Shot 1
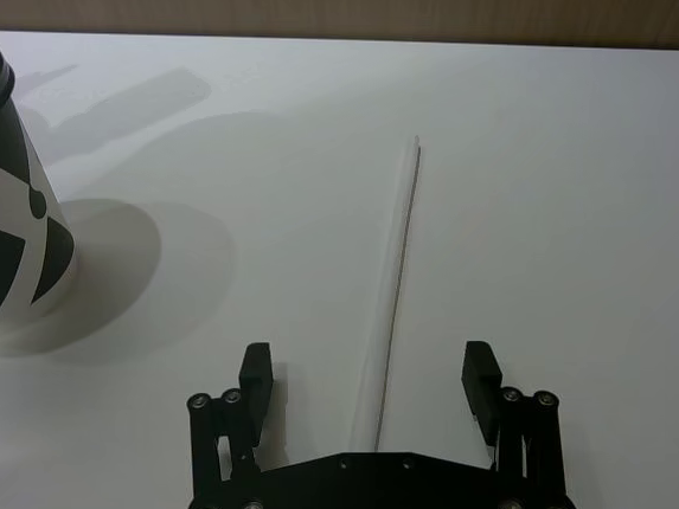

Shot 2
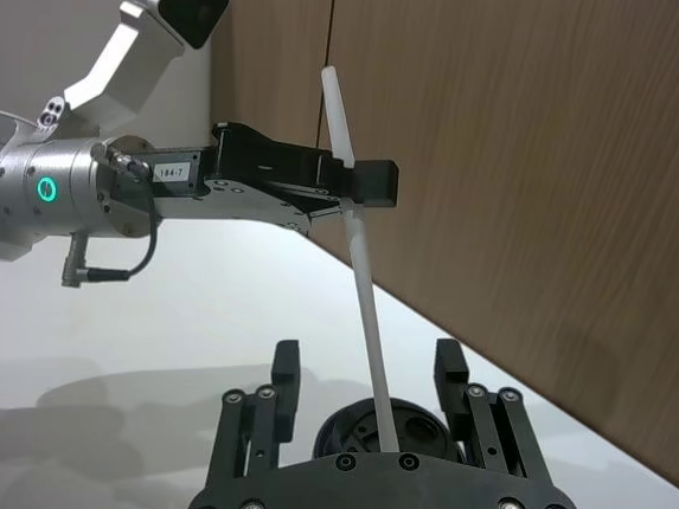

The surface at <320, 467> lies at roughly 0.114 m from the camera.
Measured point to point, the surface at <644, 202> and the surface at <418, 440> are 0.266 m apart.
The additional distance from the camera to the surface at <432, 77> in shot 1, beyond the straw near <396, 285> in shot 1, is 0.117 m.
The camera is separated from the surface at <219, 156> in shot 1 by 0.275 m.
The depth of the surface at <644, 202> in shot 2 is 0.367 m.
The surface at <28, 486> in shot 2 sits 0.321 m from the camera.
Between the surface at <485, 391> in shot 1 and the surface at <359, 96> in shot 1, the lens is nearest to the surface at <485, 391> in shot 1.
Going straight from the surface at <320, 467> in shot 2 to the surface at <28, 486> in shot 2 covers 0.316 m.
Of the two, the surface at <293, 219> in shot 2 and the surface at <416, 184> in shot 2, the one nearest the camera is the surface at <293, 219> in shot 2.
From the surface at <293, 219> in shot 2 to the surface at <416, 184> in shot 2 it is 0.340 m.
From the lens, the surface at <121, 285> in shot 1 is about 0.215 m away.
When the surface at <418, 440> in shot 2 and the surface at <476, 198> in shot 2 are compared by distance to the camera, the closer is the surface at <418, 440> in shot 2.
